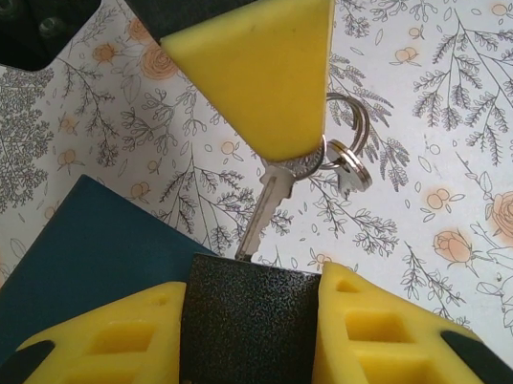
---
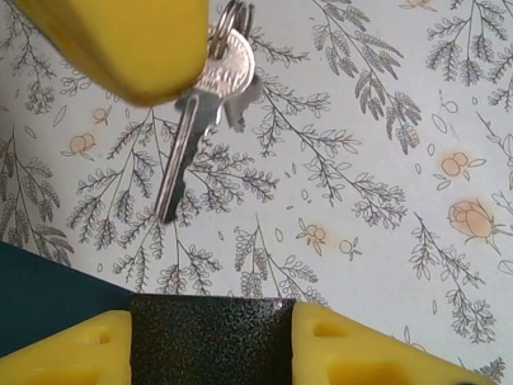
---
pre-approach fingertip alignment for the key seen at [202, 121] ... left 1 mm and up 36 mm
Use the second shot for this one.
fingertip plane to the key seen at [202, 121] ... 17 mm
